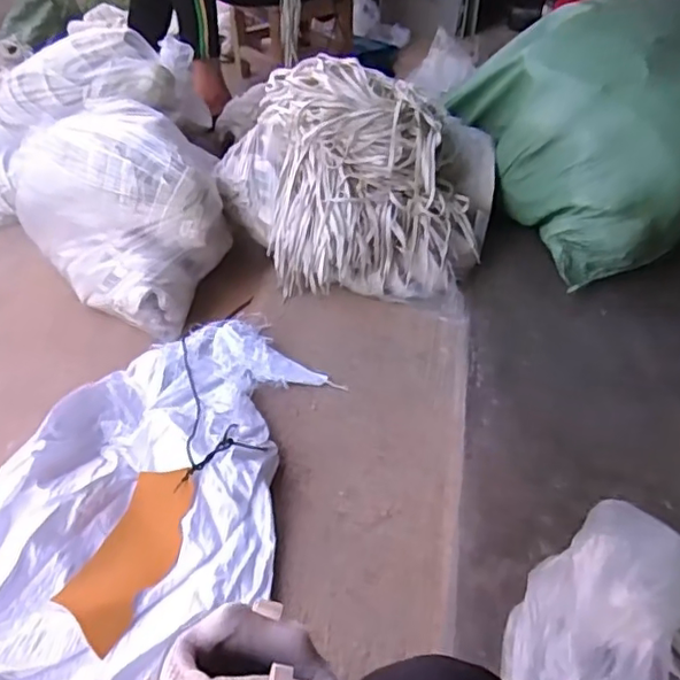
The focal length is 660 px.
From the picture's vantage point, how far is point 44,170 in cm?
127.1

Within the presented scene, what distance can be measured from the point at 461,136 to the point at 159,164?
2.052 feet

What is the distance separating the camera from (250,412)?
3.369ft

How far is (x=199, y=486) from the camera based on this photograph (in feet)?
2.94

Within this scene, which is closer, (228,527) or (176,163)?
(228,527)

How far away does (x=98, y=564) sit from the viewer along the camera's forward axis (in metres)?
0.88

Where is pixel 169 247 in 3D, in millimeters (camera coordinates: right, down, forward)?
(-313, -169, 1217)

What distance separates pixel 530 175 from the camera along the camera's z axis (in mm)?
1284

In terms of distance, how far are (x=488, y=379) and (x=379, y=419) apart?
20.2 cm

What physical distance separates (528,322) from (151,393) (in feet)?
2.23

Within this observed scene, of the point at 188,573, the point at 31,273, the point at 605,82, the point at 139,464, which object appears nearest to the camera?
the point at 188,573

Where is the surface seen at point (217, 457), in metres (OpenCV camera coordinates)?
(-0.169, 0.162, 0.915)

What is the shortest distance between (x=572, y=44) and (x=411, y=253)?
51.2 centimetres

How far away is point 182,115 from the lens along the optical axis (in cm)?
160.5

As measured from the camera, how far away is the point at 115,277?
1220mm

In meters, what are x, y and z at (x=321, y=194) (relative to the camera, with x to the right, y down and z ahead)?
(-0.035, -0.265, 1.212)

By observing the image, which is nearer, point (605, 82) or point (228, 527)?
point (228, 527)

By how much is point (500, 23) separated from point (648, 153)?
147.0 centimetres

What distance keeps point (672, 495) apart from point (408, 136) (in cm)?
74.1

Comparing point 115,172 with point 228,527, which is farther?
point 115,172

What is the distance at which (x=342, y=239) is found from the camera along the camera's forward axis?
118.6 centimetres

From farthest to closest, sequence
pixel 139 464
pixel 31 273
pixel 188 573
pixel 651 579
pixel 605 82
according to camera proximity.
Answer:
pixel 31 273 → pixel 605 82 → pixel 139 464 → pixel 188 573 → pixel 651 579

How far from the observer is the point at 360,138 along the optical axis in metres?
1.21
